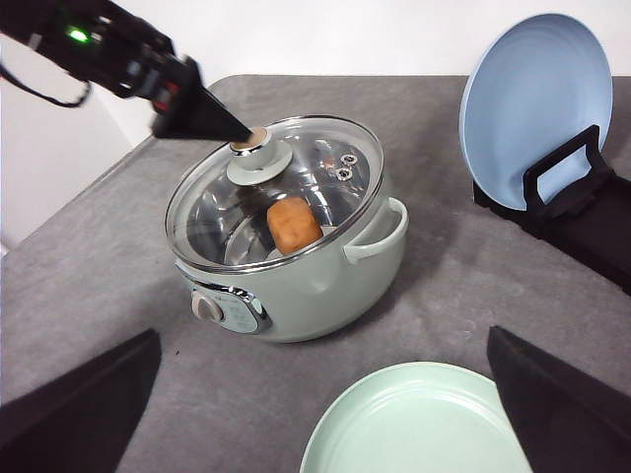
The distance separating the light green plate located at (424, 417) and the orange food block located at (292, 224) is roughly 22 cm.
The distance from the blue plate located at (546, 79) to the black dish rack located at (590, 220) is 16 cm.
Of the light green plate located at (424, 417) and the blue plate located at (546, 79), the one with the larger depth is the blue plate.
